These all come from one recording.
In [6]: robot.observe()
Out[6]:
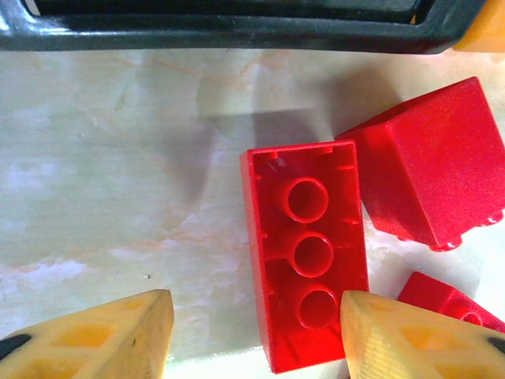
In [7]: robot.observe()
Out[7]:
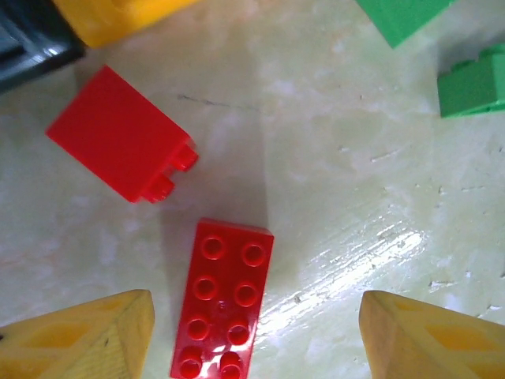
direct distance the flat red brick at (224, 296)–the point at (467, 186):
129 mm
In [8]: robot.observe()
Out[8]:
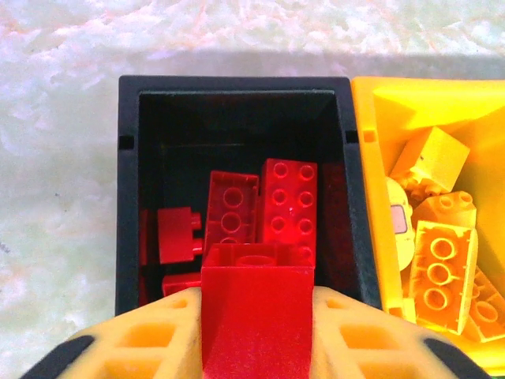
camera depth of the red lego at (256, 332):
83 mm
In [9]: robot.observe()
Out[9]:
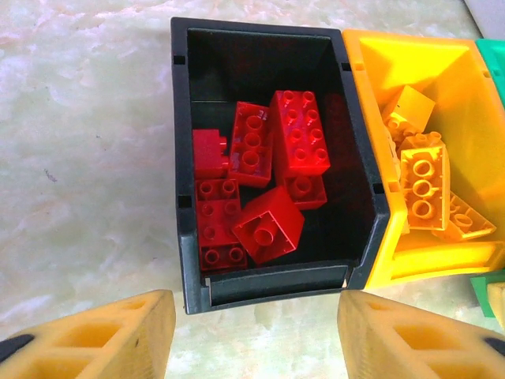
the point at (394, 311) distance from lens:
74 mm
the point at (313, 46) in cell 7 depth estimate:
144 mm
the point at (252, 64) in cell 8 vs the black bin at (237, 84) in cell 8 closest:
the black bin at (237, 84) in cell 8
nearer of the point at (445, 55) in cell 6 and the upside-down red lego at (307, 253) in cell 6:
the upside-down red lego at (307, 253) in cell 6
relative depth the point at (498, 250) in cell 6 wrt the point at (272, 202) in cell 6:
33 mm
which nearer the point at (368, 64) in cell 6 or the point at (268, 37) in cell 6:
the point at (268, 37) in cell 6
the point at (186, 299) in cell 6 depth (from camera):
105 mm
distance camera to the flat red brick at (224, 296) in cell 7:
123 mm
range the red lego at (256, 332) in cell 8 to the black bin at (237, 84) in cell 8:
119 mm
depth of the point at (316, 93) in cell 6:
110 mm
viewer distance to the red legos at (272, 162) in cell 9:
246 mm
